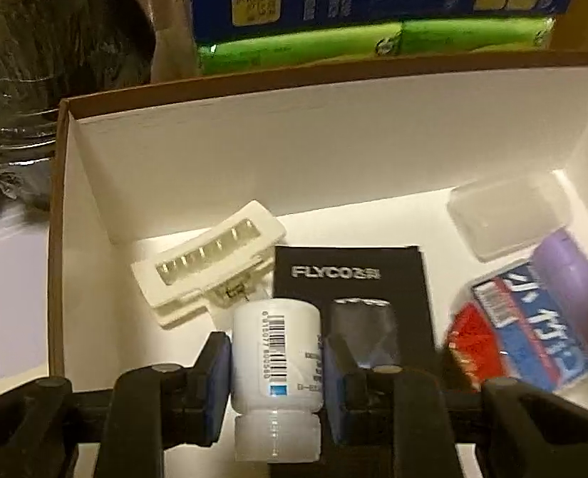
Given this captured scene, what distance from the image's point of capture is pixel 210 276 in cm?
27.5

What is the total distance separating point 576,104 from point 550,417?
296 millimetres

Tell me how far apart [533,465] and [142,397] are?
2.58 inches

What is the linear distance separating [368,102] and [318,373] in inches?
6.80

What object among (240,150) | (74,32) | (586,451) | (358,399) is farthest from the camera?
(240,150)

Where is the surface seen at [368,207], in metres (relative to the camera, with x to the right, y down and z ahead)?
(0.048, -0.020, 0.341)

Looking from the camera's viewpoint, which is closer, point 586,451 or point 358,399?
point 586,451

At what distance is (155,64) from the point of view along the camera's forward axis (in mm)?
295

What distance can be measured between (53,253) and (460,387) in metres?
0.190

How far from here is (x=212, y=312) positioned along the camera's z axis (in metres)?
0.282

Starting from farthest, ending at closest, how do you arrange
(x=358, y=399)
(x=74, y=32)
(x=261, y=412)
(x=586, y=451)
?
(x=74, y=32), (x=261, y=412), (x=358, y=399), (x=586, y=451)

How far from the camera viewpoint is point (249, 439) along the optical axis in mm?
130

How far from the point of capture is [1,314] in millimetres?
280

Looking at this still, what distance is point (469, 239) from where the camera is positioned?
33.2 cm

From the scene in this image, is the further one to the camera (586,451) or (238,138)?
(238,138)

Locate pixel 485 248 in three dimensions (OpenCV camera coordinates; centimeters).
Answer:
(12.3, 0.7, 32.7)

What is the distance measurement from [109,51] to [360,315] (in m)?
0.183

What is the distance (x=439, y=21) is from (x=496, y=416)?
0.294m

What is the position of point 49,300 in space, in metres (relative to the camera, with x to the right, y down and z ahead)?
(-0.084, 0.022, 0.170)

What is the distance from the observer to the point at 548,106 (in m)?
0.308

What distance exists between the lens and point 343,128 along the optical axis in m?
0.282

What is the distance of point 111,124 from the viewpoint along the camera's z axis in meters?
0.240

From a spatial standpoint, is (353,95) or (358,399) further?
(353,95)
